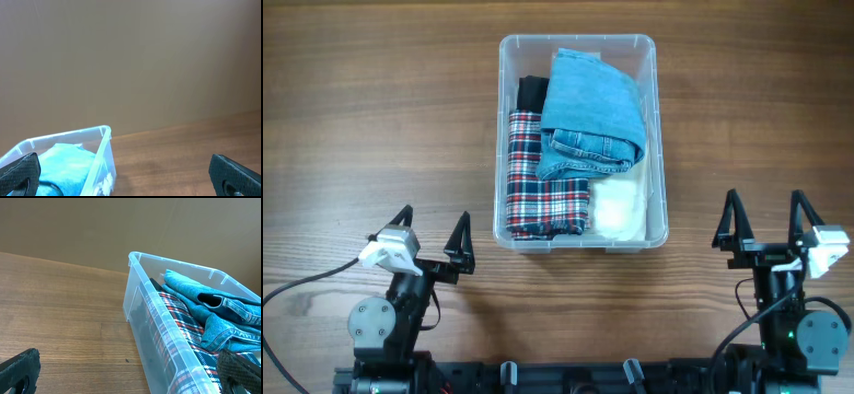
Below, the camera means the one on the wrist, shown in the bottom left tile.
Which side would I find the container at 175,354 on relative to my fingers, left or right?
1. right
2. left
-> 1
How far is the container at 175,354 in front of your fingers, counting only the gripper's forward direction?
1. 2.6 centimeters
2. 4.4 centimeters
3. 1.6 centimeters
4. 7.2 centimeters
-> 4
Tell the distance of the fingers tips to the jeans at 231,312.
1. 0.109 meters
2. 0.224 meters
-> 2
